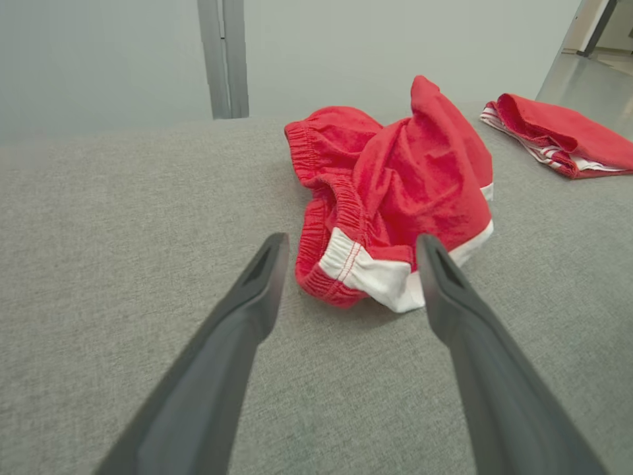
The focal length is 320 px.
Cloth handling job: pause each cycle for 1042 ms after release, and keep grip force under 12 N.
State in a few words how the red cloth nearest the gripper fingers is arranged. Crumpled in a loose heap
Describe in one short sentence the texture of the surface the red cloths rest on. It has a fine, fabric-like grey texture.
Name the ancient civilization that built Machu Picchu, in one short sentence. Machu Picchu was built by the Inca.
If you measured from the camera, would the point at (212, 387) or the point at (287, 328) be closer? The point at (212, 387).
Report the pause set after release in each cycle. 1042 ms
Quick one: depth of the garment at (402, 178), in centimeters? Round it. ~21 centimetres.
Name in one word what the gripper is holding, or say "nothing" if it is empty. Nothing
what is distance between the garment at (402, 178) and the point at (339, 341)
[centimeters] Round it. ~11 centimetres.
